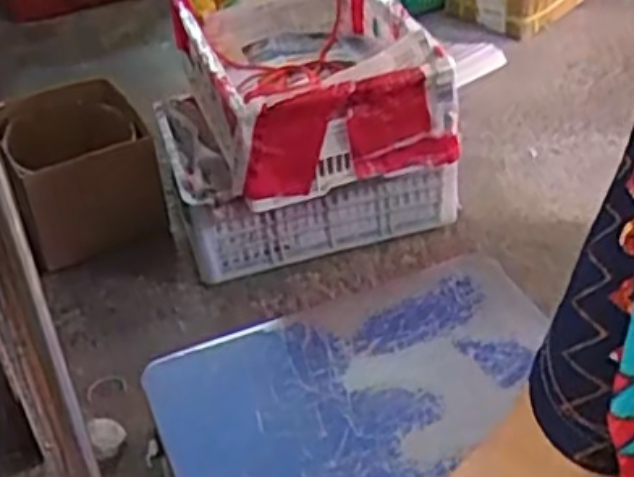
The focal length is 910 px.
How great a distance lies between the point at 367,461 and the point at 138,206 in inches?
30.06

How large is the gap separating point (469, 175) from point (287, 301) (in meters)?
0.422

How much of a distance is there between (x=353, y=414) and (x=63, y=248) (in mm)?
742

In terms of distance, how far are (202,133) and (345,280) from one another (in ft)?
1.195

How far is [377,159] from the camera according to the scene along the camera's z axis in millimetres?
1325

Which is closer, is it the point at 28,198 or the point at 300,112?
the point at 300,112

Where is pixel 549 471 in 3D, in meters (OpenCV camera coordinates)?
(0.078, 0.079, 0.309)

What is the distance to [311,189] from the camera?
4.425ft

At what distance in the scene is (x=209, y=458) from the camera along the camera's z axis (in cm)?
106.8

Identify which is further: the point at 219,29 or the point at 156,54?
the point at 156,54

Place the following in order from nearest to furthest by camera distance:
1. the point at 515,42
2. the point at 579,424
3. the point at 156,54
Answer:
the point at 579,424, the point at 515,42, the point at 156,54

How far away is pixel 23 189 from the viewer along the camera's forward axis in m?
1.470

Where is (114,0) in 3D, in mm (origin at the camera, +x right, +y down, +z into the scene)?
(-535, -627, 2400)

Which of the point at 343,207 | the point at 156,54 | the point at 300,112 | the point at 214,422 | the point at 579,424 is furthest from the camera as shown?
the point at 156,54

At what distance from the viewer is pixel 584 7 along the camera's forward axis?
2.068 meters

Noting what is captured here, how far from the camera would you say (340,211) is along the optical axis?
4.831ft

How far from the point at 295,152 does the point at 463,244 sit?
1.261 ft

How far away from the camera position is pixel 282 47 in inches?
60.90

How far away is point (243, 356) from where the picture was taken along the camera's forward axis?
1.183 metres

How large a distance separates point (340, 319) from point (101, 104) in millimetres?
707

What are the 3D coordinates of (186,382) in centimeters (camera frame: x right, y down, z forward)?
(-16.3, 18.0, 115.9)

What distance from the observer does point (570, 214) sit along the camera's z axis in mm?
1587

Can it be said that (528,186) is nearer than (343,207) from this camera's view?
No
